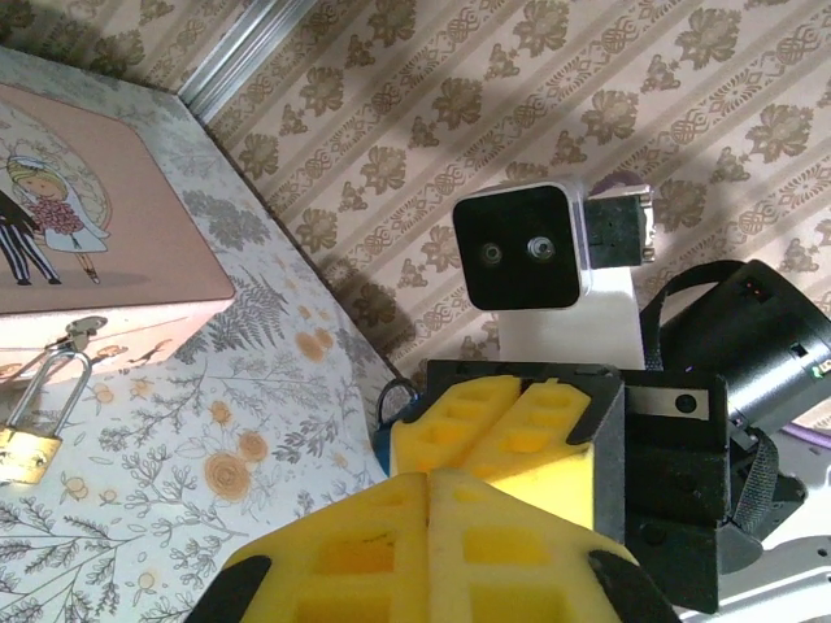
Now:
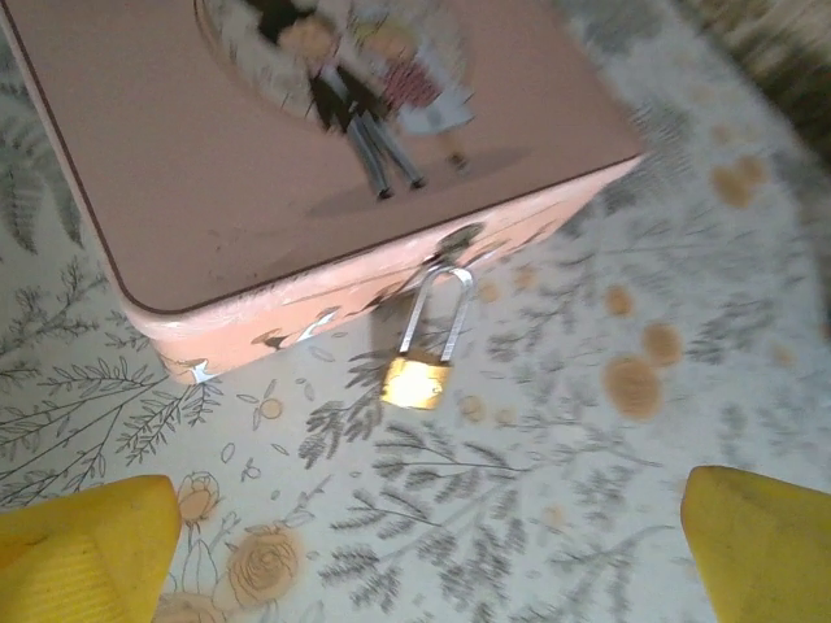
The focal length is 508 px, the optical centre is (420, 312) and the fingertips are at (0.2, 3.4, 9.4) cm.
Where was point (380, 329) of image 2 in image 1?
out of view
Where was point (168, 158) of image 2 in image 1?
out of view
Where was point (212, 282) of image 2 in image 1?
out of view
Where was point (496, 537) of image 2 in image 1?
[89, 601]
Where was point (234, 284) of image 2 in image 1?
out of view
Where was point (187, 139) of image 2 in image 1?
out of view
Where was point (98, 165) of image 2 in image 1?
out of view
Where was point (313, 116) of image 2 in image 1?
out of view
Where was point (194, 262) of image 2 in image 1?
out of view
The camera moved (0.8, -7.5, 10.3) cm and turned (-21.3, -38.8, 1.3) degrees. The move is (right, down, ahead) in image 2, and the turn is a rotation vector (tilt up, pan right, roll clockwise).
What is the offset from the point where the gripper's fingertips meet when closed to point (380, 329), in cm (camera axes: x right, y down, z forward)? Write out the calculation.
In image 1: out of view, so can't triangulate
Depth by eye ≈ 26.3 cm
Right of the camera = (x − centre x) × depth / focal length = (380 − 420) × 26.3 / 508 = -2.1 cm
Down from the camera = (y − centre y) × depth / focal length = (329 − 312) × 26.3 / 508 = 0.9 cm
From the fingertips = (right, down, depth) − fingertips = (-2.1, 0.9, 26.3) − (0.2, 3.4, 9.4) = (-2.3, -2.5, 16.9) cm
If I closed now, would that point be between the fingertips? no
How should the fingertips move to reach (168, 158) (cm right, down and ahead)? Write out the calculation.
In image 1: out of view, so can't triangulate
Depth by eye ≈ 16.7 cm
Right of the camera = (x − centre x) × depth / focal length = (168 − 420) × 16.7 / 508 = -8.3 cm
Down from the camera = (y − centre y) × depth / focal length = (158 − 312) × 16.7 / 508 = -5.1 cm
From the fingertips = (right, down, depth) − fingertips = (-8.3, -5.1, 16.7) − (0.2, 3.4, 9.4) = (-8.5, -8.5, 7.3) cm
If I closed now, would that point be between the fingertips? no
